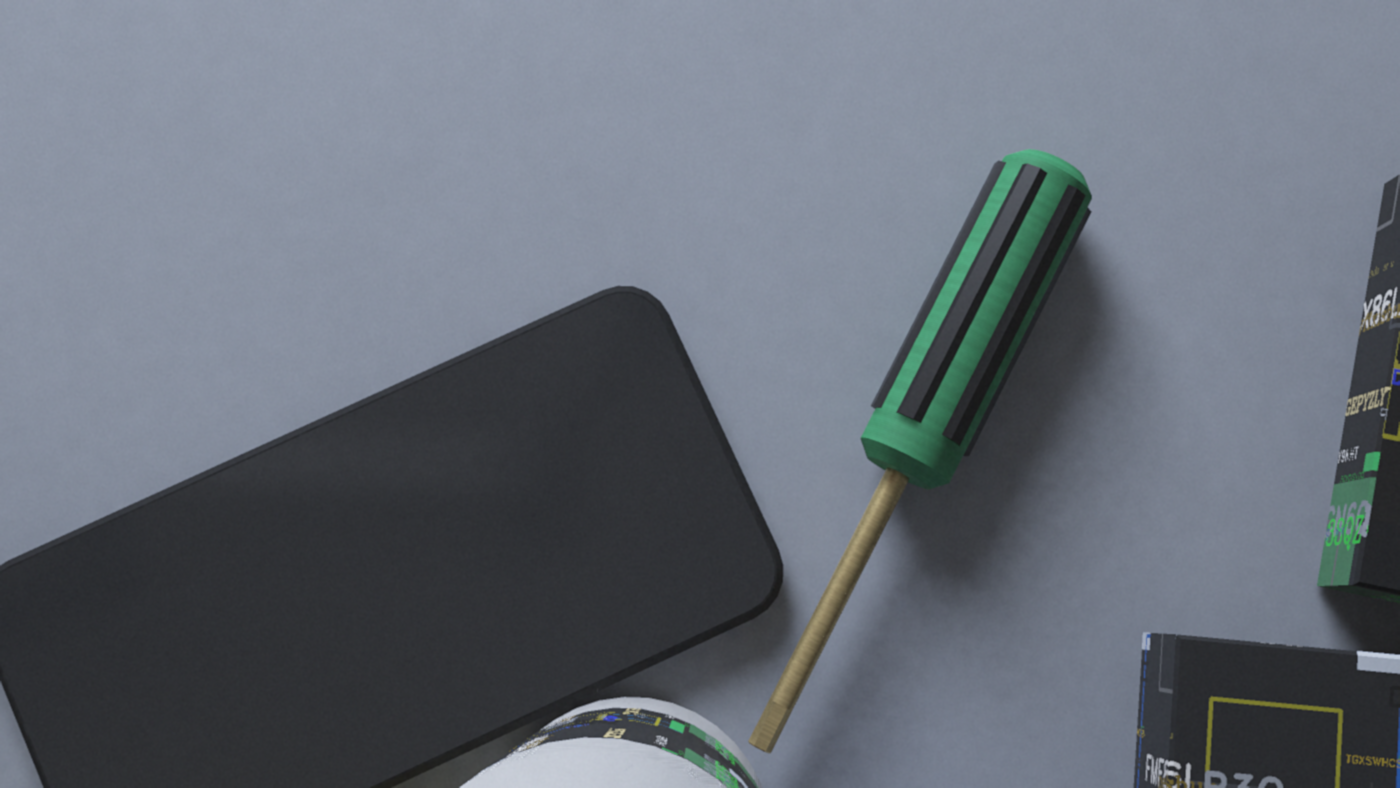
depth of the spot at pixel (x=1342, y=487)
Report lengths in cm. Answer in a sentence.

It's about 36.4 cm away.

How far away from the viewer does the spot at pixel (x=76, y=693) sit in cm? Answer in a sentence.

The depth is 35.9 cm.

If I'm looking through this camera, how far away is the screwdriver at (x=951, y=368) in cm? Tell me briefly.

Roughly 35.2 cm.

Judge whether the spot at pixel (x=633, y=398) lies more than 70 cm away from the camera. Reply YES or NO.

NO

